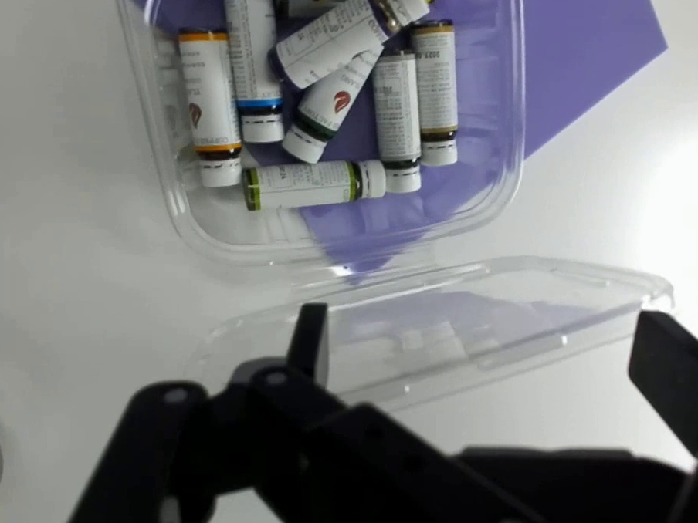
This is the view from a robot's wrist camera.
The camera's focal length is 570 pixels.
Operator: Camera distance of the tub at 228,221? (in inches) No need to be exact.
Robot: It's 13 in away.
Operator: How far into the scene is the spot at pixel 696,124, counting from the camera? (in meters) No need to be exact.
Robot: It's about 0.39 m away.
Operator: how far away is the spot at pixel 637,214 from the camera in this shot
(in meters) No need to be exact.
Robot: 0.40 m, roughly.
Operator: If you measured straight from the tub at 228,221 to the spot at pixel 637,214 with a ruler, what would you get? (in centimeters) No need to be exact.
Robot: ~29 cm
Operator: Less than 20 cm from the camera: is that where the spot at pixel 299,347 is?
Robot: Yep.
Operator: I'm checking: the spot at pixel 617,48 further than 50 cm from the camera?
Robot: Nope.
